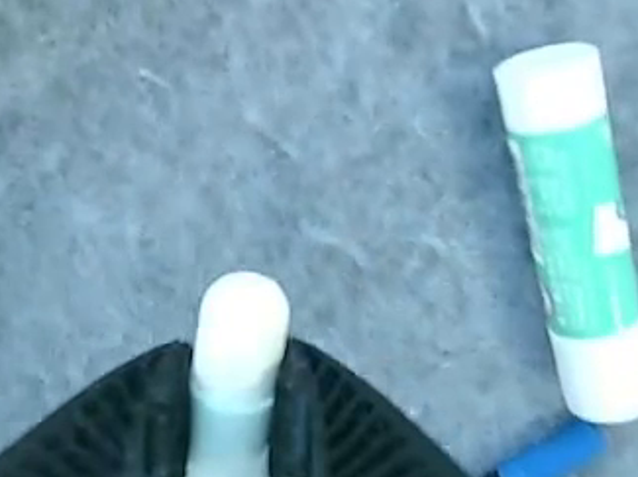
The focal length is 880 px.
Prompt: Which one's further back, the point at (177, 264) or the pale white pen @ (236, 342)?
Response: the point at (177, 264)

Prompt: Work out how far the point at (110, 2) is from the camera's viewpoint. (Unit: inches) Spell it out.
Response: seven inches

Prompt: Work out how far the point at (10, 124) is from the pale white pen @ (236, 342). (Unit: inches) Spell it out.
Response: four inches

